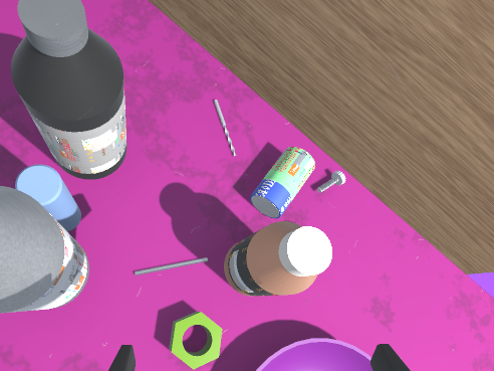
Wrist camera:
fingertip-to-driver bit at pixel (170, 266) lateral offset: left by 0.050 meters
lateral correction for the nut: left
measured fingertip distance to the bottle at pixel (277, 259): 0.108 meters
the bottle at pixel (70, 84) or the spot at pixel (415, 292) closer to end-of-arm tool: the bottle at pixel (70, 84)
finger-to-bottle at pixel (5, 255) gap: 0.106 meters
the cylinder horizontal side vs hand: left
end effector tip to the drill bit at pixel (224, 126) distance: 0.261 meters
